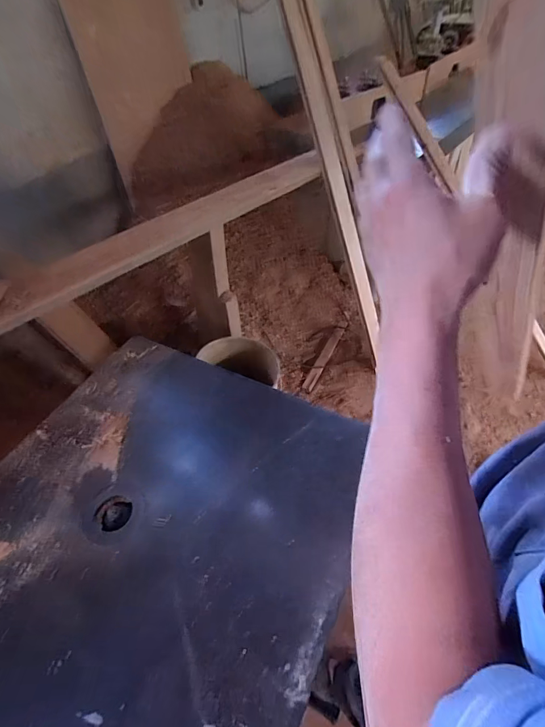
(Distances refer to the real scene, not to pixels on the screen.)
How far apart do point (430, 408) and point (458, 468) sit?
0.035 m

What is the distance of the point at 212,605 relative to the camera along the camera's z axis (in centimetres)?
48.0

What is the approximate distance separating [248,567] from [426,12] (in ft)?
8.279

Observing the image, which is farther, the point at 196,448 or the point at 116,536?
the point at 196,448

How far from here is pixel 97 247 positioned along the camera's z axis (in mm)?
1071

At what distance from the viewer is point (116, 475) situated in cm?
59.8

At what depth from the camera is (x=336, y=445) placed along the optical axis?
625mm

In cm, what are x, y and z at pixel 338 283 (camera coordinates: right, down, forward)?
(35.1, -42.7, 201.3)

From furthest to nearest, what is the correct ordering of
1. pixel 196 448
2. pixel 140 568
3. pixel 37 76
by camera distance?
1. pixel 37 76
2. pixel 196 448
3. pixel 140 568

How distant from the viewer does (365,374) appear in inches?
68.30

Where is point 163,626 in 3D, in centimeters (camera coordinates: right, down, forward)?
(-13.6, 32.6, 46.7)

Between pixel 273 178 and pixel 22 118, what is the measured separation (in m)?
0.941

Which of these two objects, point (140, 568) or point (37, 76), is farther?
point (37, 76)

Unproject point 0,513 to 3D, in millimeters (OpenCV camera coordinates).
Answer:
(-408, 224, 564)

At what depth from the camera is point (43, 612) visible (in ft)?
1.578

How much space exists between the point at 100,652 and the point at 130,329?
1.411 meters

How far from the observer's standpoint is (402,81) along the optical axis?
5.160ft

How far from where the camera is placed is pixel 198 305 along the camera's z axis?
1.644 metres

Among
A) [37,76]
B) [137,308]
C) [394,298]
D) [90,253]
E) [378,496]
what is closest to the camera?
[378,496]

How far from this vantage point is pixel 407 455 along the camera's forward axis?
21.1 cm

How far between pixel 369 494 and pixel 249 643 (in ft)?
1.186

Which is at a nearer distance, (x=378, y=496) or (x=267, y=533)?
(x=378, y=496)

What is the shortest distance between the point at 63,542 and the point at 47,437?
19.6cm
